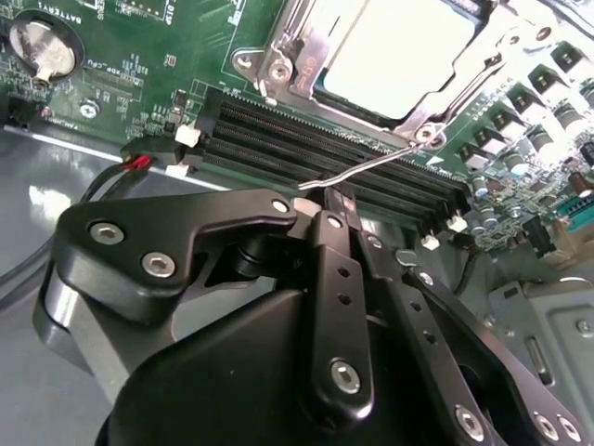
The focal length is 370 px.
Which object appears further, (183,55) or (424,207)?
(424,207)

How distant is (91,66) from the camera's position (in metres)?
0.136

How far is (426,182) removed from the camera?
0.599 feet

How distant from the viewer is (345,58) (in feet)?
0.417

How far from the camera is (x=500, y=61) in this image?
0.435ft

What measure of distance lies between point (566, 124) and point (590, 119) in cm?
1.6

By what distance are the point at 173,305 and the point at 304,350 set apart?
0.089ft

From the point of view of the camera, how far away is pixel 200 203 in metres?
0.095

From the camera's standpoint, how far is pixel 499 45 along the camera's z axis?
0.416 ft

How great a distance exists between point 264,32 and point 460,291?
0.563 ft

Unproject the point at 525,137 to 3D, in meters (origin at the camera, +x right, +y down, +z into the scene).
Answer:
(0.106, -0.038, 0.169)

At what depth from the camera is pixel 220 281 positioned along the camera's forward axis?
0.105 m

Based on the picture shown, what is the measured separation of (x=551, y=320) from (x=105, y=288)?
0.696 ft

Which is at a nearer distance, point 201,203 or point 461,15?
point 201,203

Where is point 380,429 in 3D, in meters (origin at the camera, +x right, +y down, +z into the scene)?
(0.015, 0.038, 0.065)

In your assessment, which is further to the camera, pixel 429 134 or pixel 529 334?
pixel 529 334

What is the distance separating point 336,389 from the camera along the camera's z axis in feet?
0.202

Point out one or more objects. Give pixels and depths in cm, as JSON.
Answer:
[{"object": "coin battery", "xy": [42, 47], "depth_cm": 12.4}, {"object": "thin silver locking lever", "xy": [363, 166], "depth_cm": 17.1}, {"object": "silver cpu cover", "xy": [294, 57], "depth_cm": 12.9}]
